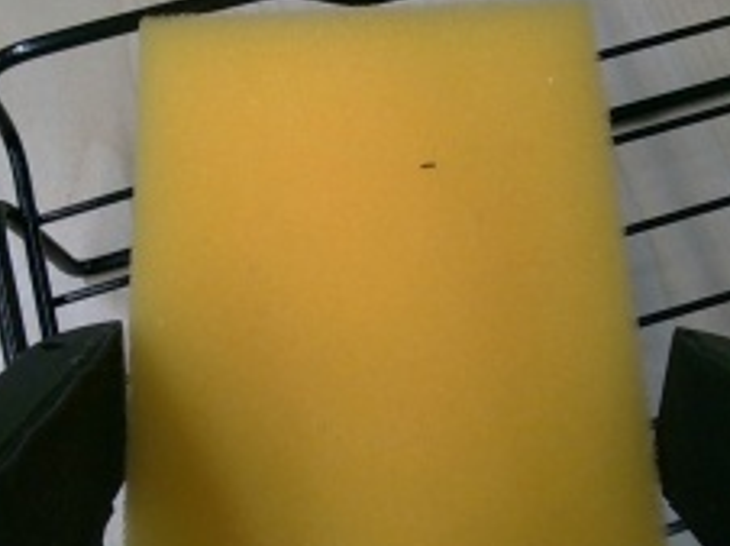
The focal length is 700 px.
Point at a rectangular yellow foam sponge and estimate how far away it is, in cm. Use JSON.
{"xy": [405, 315], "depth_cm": 9.5}
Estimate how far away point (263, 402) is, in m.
0.09
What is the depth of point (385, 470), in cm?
8.1
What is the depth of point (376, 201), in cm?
9.9
